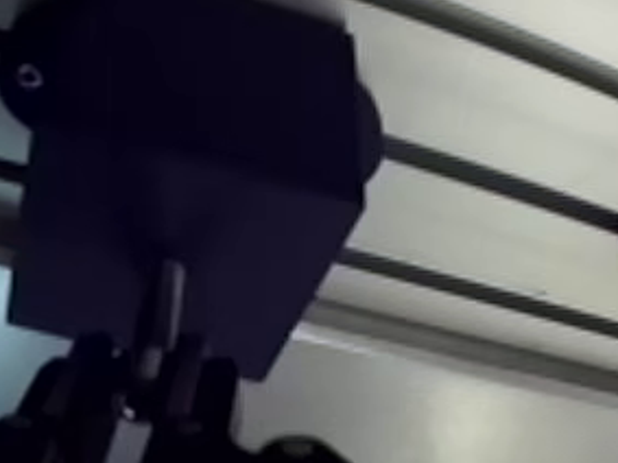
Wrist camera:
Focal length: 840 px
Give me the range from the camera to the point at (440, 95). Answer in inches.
9.9 inches

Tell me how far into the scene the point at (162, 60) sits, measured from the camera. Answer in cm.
19.8 centimeters

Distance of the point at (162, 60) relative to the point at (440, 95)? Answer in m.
0.093 meters

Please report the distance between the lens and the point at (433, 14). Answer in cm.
23.8 centimeters

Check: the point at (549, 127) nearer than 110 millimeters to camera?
No

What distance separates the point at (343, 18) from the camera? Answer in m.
0.234 meters

